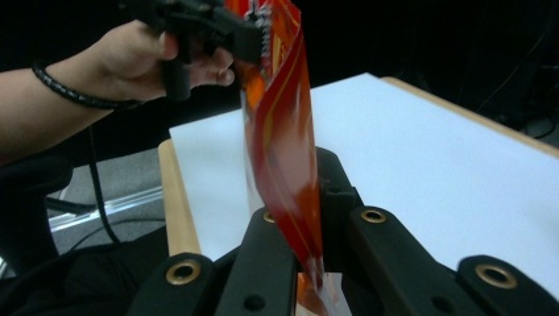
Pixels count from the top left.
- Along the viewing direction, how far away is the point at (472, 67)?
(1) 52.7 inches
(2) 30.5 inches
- 1
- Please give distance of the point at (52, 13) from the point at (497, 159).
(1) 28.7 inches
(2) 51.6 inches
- 2
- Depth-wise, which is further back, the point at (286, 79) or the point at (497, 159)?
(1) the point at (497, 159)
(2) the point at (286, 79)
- 1
